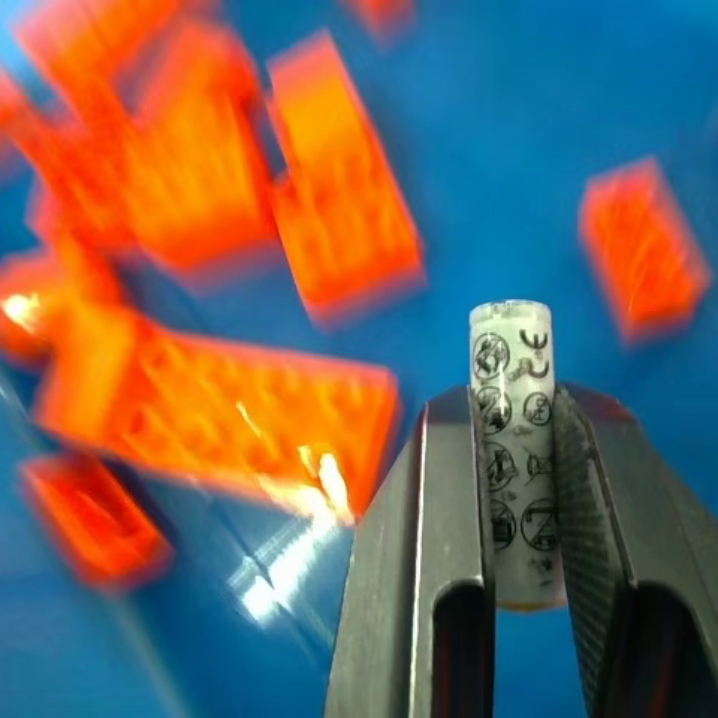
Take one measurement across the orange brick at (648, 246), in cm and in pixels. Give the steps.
Real span ≈ 2.3 cm
Edge pixels: (596, 269), (688, 230)
Apparent span = √((688 - 596)² + (269 - 230)²) = 100 px
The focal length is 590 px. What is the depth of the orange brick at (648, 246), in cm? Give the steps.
Depth = focal length × real span / apparent span = 590 × 2.3 / 100 = 13.6 cm
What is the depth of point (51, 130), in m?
0.189
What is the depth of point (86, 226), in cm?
16.4
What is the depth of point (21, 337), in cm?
15.3
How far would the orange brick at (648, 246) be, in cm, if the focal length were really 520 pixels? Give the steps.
Depth = focal length × real span / apparent span = 520 × 2.3 / 100 = 12.0 cm
